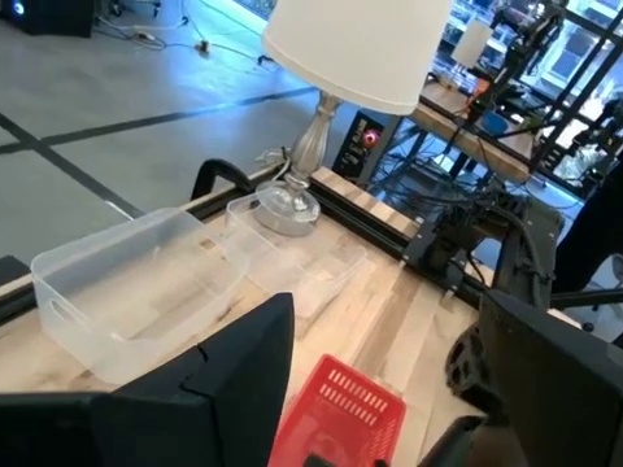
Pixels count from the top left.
1. How far from the camera would you say pixel (306, 437) is?
Approx. 46 centimetres.
2. So how far away from us is pixel (184, 348) in this picture?
Approx. 50 centimetres.
3. Need to know how much deeper pixel (396, 145) is than pixel (384, 134).
Approx. 74 centimetres.
4. Taking 300 centimetres as the threshold, is pixel (74, 209) beyond it from the camera? Return a boolean.
False
5. Check: pixel (188, 71) nearer than 300 centimetres to camera? Return a boolean.
False
